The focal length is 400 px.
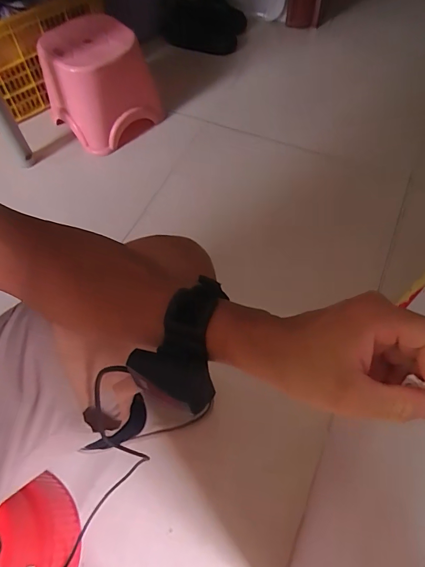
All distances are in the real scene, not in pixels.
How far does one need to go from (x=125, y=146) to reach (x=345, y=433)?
0.95m

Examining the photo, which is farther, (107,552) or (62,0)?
(62,0)

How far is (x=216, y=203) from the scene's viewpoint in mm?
1397

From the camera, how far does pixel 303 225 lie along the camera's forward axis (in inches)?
54.48

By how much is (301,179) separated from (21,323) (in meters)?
1.06

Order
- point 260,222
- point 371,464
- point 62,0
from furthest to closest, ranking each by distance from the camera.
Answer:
point 260,222, point 62,0, point 371,464

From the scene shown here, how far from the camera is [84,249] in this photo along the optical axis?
0.37 metres

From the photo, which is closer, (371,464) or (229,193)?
(371,464)

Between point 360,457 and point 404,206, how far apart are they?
899 mm

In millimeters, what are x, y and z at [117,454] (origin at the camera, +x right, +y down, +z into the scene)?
(-177, 318, 750)

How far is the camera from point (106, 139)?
112.4 cm

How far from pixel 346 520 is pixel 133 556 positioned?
0.35m

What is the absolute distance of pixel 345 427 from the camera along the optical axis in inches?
23.39

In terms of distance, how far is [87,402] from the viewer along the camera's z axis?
0.43m

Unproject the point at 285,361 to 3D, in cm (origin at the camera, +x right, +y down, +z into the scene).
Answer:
(4.8, 5.2, 26.9)

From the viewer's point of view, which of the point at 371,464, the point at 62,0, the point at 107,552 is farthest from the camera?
the point at 62,0

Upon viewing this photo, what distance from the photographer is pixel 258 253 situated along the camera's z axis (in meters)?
1.49

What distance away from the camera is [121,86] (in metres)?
1.08

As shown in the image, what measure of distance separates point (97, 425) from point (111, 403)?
75 mm

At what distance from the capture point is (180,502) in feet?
2.31

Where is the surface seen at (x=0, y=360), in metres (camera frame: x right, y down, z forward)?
(-0.207, 0.075, 0.395)

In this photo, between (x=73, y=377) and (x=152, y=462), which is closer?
(x=73, y=377)

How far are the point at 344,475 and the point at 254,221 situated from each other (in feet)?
3.13
